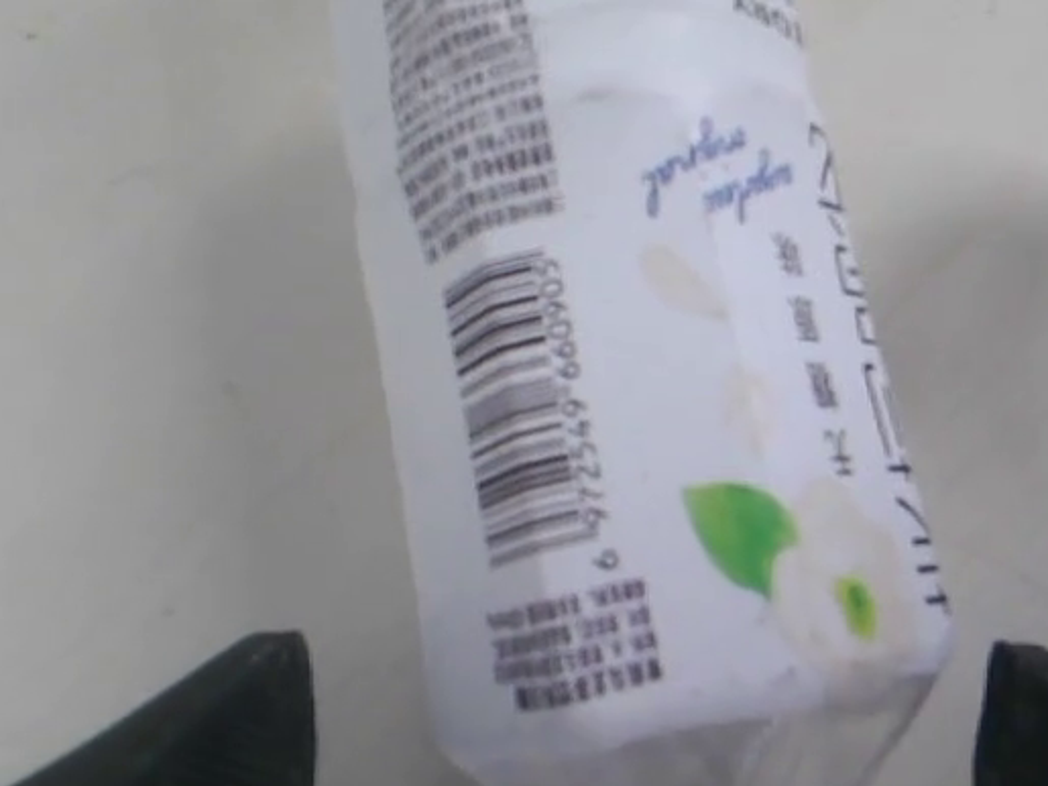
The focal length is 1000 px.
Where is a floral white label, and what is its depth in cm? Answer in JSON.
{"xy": [652, 408], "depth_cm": 10.2}
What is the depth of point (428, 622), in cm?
11.5
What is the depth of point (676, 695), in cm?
9.7
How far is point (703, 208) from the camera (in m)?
0.108
